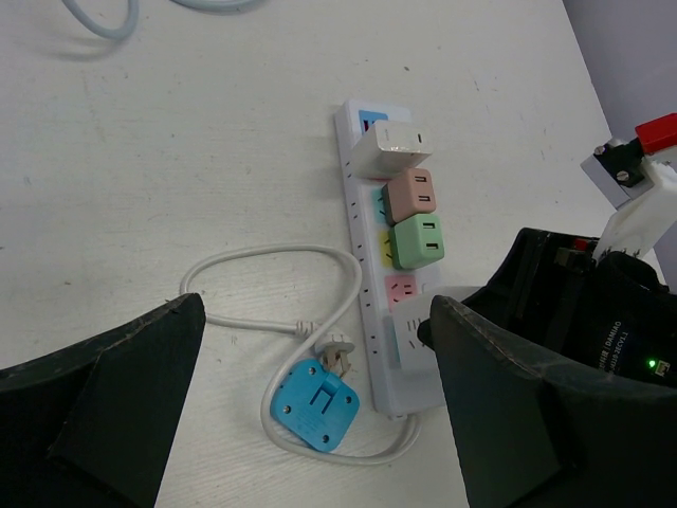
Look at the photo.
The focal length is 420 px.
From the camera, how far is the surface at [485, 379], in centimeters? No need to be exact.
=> 10cm
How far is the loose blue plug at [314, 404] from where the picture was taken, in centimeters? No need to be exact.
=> 33cm
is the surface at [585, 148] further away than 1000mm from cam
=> No
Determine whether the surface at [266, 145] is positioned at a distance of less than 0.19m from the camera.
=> No
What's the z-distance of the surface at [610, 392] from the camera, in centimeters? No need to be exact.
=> 6cm
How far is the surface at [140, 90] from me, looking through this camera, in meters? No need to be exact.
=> 0.35m
